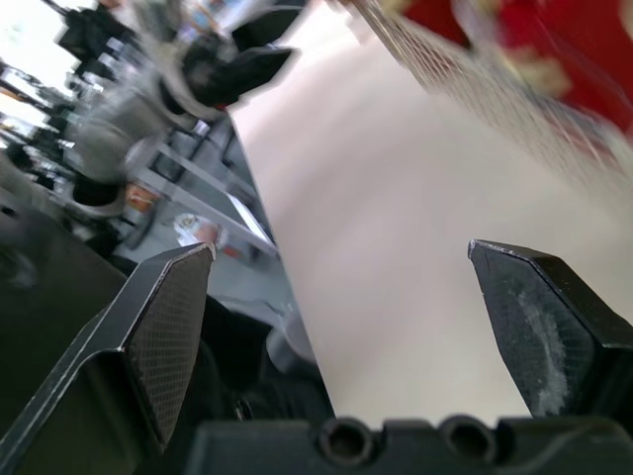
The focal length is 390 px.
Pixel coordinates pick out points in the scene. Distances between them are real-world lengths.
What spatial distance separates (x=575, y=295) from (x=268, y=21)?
0.34 m

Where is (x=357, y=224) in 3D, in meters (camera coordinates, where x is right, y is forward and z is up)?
(0.035, 0.317, 0.010)

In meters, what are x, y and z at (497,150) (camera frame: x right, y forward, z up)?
(0.122, 0.254, 0.057)

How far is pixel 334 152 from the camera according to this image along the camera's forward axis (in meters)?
0.39

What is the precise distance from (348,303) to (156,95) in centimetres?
26.0

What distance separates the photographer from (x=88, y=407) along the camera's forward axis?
5.7 cm

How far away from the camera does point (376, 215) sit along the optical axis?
307 millimetres

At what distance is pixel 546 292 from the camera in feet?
0.23

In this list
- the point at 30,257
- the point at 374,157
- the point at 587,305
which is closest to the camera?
the point at 587,305

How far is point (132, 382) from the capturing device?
0.06 meters

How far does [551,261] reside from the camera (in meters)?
0.07

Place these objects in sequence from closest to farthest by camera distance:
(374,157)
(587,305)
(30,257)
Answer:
(587,305) → (30,257) → (374,157)

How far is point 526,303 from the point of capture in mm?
77

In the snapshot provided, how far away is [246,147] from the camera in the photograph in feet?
1.77

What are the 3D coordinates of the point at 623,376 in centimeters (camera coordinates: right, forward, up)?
(4.7, 5.8, -2.2)

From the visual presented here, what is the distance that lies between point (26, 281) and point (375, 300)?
0.734 feet

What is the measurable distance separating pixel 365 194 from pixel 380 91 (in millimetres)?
124

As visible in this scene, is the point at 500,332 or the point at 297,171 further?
the point at 297,171

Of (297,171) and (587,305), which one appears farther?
(297,171)

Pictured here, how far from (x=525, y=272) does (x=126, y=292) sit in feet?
0.26

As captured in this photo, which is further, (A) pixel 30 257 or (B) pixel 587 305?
(A) pixel 30 257

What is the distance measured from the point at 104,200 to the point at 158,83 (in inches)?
5.75

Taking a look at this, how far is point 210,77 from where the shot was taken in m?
0.32
